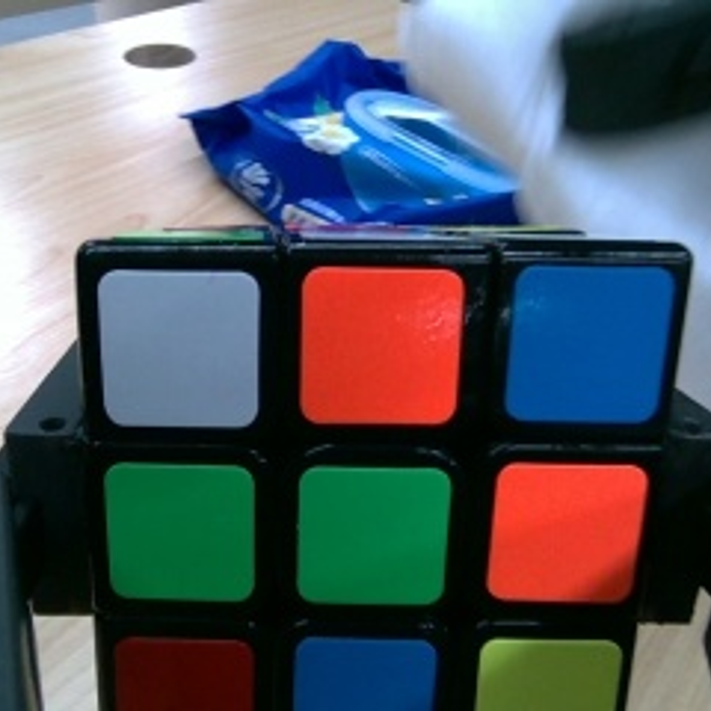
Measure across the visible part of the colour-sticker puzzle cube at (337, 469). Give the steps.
Physical size ≈ 6.3 cm
Endpoints: (84, 469), (662, 469)
Apparent size = 662 − 84 = 578 px
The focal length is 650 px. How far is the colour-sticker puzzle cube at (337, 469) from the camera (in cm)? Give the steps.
Distance = focal length × physical size / apparent size = 650 × 6.3 / 578 = 7.1 cm
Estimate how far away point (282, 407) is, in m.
0.069
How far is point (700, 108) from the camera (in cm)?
14.5
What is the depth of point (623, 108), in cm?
14.8
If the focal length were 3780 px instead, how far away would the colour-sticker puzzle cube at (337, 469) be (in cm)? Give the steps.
Distance = focal length × physical size / apparent size = 3780 × 6.3 / 578 = 41.2 cm
